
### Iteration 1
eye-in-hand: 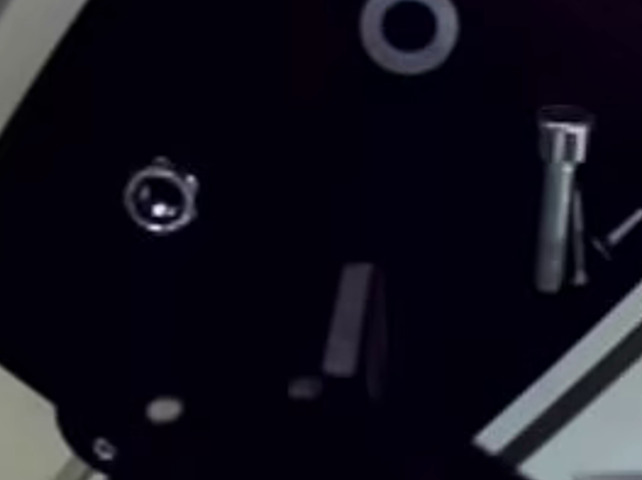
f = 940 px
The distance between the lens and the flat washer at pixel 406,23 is 8.6 inches.

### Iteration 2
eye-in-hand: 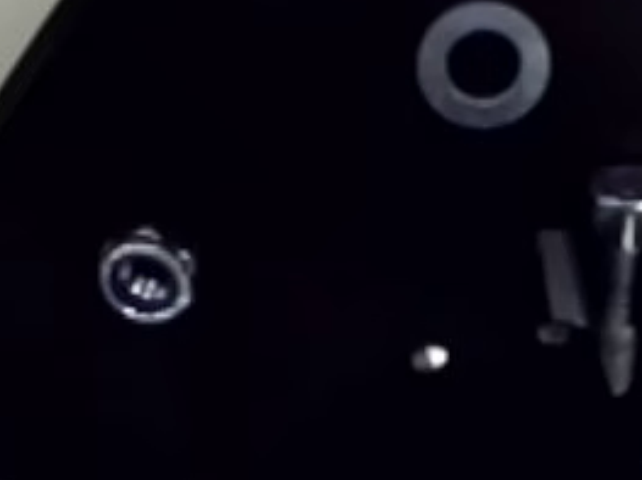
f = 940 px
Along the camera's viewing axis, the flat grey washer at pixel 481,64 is 6.3 inches out.
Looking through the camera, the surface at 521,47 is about 6.2 inches away.
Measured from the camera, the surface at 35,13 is 6.7 inches away.
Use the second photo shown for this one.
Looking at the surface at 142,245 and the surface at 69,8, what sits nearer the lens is the surface at 69,8.

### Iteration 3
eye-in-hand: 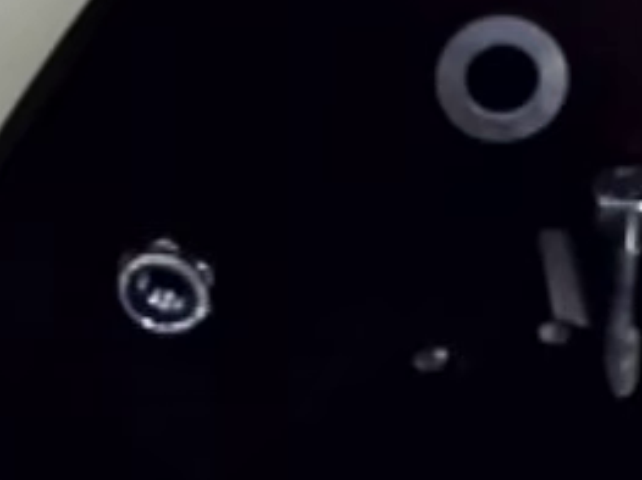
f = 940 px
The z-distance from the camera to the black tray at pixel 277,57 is 6.5 inches.
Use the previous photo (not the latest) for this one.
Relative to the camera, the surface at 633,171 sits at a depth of 6.5 inches.

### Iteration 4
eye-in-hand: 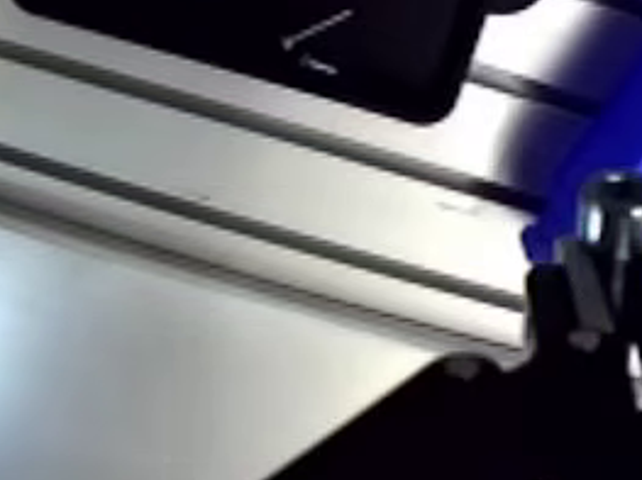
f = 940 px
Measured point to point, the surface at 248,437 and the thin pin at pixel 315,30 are 8.3 inches apart.
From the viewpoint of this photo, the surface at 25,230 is 17.1 inches away.
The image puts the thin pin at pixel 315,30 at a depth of 15.1 inches.
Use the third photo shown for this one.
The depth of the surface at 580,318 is 5.6 inches.
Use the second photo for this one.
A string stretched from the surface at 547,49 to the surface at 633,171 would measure 1.1 inches.
